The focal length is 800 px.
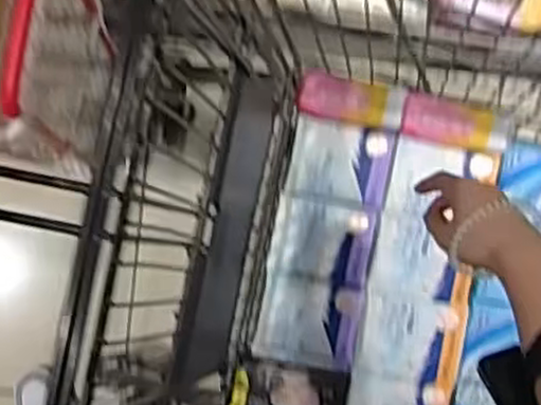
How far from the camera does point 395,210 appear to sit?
0.94 metres

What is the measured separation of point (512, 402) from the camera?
0.56 metres

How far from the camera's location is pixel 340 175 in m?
0.95

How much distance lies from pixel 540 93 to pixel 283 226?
1.050ft

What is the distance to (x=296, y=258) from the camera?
94.8 cm

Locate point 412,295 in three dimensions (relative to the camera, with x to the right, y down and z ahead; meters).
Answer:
(0.163, 0.111, 0.926)

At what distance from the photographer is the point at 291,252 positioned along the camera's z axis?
94.8cm

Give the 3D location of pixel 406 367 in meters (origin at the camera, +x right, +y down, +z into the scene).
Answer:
(0.155, 0.193, 0.914)

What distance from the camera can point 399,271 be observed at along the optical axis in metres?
0.93

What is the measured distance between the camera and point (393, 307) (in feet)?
3.05

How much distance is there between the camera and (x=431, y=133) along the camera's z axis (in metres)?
0.92

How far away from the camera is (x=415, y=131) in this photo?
3.030ft

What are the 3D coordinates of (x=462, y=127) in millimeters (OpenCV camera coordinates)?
(211, -80, 911)
